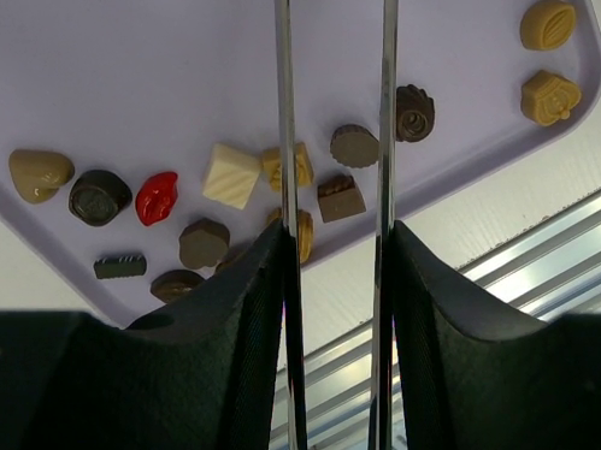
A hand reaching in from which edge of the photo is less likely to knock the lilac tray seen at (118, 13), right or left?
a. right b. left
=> a
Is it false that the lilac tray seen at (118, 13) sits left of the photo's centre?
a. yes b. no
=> b
